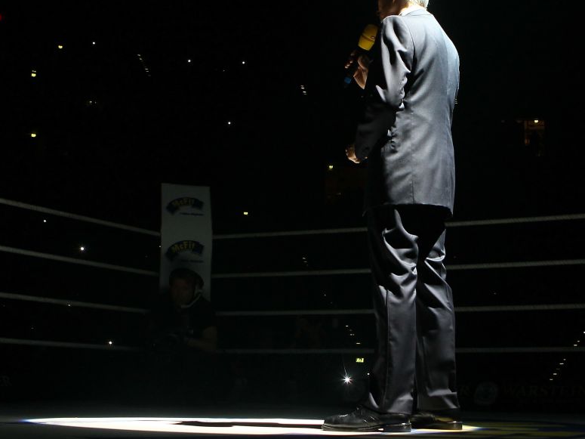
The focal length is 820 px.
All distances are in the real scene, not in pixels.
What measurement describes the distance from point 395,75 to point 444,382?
968mm

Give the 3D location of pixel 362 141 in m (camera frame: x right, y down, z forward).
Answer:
(0.21, -0.24, 2.51)

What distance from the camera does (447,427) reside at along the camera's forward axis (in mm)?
2538

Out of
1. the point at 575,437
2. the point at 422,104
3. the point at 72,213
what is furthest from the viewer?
the point at 72,213

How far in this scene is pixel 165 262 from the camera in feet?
16.8

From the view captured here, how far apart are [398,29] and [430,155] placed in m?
0.40

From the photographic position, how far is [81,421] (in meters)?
2.76

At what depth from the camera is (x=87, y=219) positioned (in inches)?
199

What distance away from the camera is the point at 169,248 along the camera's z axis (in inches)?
202

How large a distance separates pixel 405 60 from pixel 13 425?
1605mm

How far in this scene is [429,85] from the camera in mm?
2616

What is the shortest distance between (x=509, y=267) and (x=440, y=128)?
7.63ft

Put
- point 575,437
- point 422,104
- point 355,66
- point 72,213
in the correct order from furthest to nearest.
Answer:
point 72,213 → point 355,66 → point 422,104 → point 575,437

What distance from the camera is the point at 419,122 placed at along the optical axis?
2571 millimetres

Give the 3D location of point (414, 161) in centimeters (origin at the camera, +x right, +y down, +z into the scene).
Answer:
(37, -18, 252)

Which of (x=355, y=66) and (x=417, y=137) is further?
(x=355, y=66)

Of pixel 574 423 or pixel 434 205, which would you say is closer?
pixel 434 205

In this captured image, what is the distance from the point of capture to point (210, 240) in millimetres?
5304

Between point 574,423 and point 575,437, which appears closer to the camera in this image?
point 575,437

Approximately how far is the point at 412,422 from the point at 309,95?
366 centimetres

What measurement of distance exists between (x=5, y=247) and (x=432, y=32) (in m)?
2.88

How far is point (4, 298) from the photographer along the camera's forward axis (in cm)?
452

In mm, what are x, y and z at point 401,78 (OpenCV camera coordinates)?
(331, -428, 2509)
